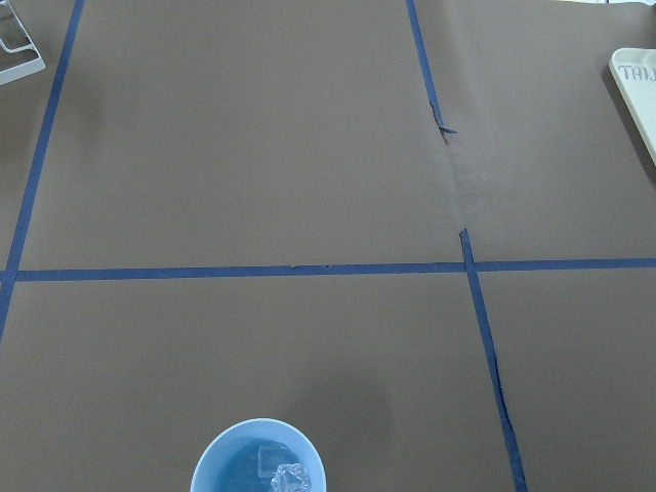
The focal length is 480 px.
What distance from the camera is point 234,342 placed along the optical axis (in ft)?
1.283

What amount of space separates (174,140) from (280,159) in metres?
0.106

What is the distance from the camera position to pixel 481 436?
379 mm

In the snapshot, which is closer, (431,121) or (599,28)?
(431,121)

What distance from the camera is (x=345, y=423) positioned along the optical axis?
0.373 m

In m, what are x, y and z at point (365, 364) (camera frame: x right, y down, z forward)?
(0.031, 0.096, 0.395)

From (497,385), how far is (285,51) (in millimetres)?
419

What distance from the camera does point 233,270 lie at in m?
0.420

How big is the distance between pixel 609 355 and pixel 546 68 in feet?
1.169

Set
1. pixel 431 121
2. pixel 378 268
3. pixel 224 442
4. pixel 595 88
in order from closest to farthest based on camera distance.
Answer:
pixel 224 442 → pixel 378 268 → pixel 431 121 → pixel 595 88

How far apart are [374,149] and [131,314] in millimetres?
284

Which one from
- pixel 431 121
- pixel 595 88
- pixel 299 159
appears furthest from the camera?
pixel 595 88

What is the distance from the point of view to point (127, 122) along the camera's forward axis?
479 mm

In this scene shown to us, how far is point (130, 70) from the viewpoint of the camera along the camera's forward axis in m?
0.510

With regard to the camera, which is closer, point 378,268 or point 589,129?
point 378,268

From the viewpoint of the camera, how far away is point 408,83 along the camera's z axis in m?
0.547

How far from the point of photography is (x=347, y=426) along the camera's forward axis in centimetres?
37.2

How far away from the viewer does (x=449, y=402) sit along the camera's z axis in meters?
0.389

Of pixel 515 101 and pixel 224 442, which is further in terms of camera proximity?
pixel 515 101

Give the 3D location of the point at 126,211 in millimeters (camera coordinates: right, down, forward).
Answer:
(-184, -34, 434)

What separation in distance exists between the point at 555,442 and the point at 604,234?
22.0cm

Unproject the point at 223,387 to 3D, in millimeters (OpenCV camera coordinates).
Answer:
(-82, 109, 375)

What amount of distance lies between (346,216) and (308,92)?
0.526 ft
